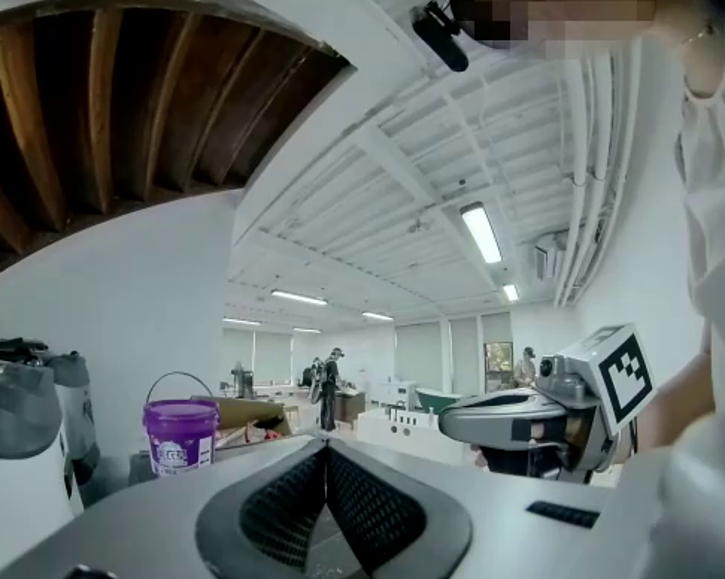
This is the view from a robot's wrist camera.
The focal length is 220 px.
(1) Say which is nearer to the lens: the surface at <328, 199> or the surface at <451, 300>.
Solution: surface at <328, 199>
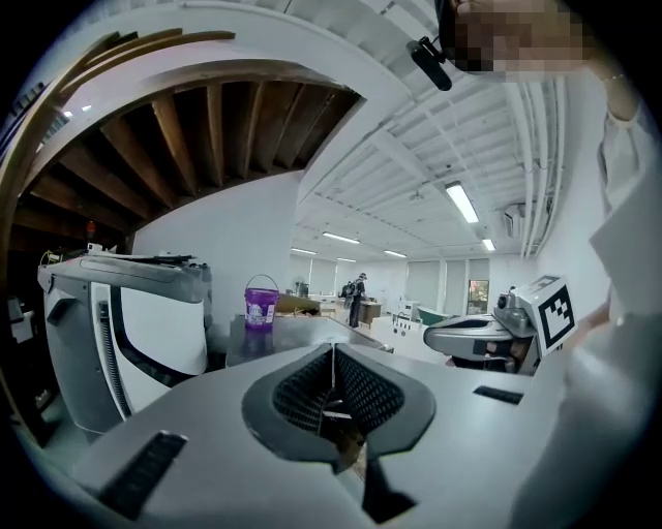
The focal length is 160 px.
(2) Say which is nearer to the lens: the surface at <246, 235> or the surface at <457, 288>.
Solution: surface at <246, 235>
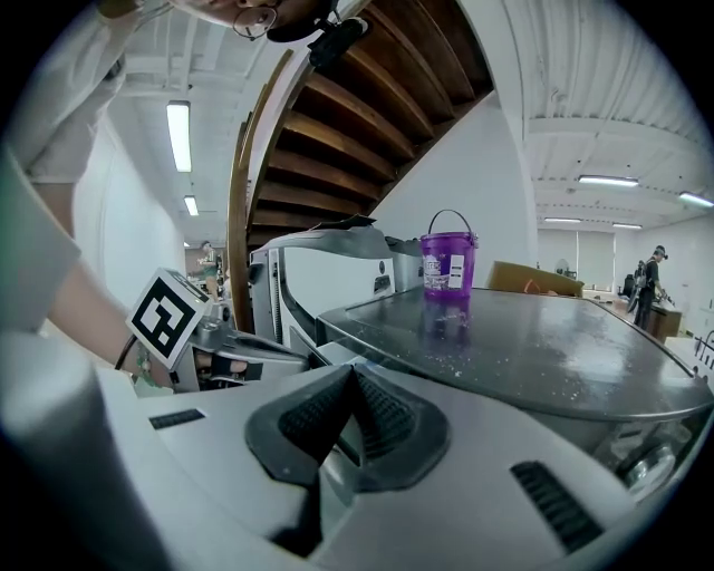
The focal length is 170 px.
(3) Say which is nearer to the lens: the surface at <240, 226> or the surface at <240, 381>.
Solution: surface at <240, 381>
